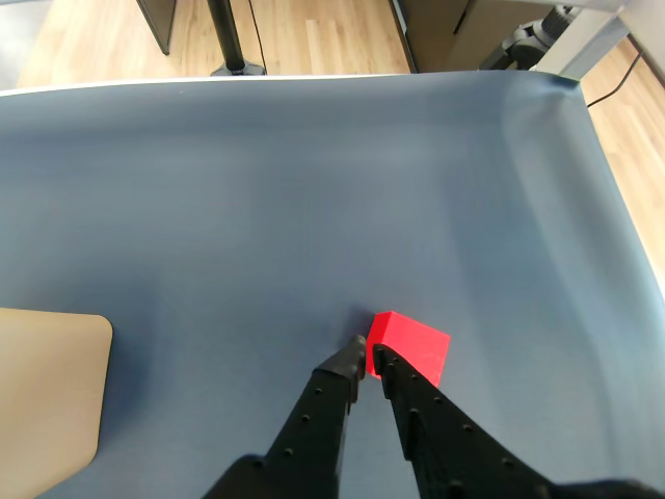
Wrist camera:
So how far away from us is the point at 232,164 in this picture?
252 millimeters
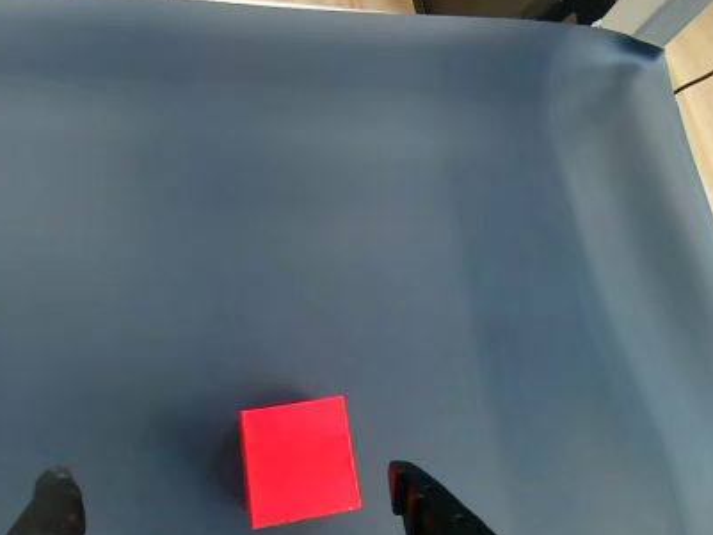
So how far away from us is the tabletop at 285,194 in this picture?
276 millimeters
